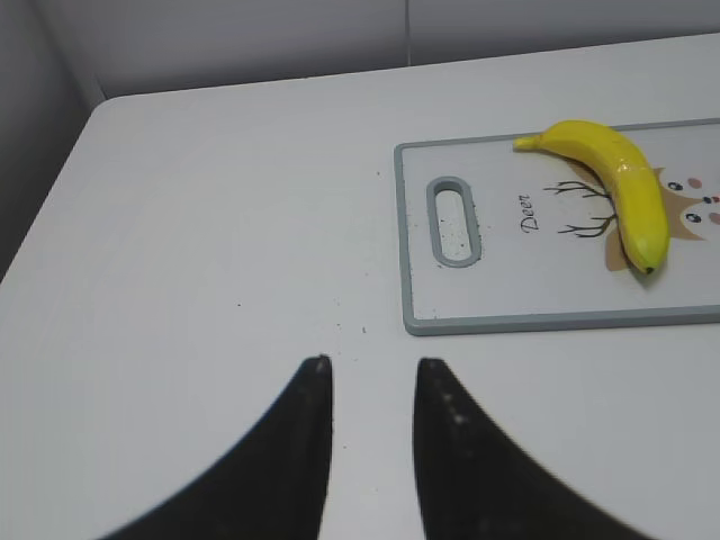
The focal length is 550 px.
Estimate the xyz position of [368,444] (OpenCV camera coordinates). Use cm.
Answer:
(0.5, 12.4, 35.3)

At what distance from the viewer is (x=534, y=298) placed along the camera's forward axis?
16.07 inches

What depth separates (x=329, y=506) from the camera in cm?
33.0

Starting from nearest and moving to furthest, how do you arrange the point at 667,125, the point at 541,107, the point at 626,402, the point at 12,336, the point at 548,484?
1. the point at 548,484
2. the point at 626,402
3. the point at 12,336
4. the point at 667,125
5. the point at 541,107

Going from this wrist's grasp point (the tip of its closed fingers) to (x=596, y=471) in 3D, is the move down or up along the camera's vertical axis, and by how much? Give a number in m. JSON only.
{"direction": "down", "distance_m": 0.095}

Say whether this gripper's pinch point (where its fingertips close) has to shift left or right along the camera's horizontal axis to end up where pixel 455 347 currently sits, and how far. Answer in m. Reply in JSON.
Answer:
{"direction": "right", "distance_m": 0.065}

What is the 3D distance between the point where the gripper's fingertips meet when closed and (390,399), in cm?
26.1

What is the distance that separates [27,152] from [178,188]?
228 millimetres

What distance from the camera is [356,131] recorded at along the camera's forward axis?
0.58 metres

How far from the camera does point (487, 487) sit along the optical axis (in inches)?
2.83

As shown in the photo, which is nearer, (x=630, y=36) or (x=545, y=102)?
(x=545, y=102)

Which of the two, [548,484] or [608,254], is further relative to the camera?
[608,254]

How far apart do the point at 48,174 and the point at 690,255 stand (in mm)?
679

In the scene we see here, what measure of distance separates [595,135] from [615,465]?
0.27 meters

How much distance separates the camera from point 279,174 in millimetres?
542

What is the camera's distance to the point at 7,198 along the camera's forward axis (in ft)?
2.00

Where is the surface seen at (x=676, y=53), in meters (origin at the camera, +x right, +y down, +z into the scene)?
(0.348, -0.216, 0.614)

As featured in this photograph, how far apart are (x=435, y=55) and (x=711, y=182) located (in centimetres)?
34.7

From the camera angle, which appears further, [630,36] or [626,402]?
[630,36]

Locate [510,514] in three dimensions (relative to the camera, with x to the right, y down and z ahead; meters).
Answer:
(0.018, 0.031, 0.065)

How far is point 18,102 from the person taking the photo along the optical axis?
2.046 feet

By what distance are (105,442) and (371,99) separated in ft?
1.39

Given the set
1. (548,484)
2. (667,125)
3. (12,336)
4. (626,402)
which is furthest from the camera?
(667,125)

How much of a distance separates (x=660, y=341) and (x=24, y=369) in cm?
45.9

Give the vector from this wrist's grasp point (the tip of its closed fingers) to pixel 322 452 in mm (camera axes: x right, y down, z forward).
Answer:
(-10, 2, -17)

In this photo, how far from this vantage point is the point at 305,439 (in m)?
0.09

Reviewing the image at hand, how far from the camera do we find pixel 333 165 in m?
0.54
